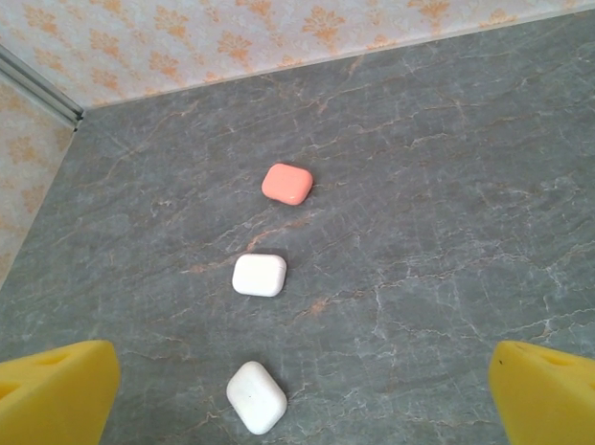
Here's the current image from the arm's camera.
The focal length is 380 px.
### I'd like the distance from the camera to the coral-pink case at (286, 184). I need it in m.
0.431 metres.

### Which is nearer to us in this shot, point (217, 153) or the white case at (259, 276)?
The white case at (259, 276).

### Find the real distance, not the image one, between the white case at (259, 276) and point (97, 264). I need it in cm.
28.0 centimetres.

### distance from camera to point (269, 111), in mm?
524 millimetres.

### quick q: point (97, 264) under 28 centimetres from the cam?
No.

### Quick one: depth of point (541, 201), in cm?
33.3 centimetres.

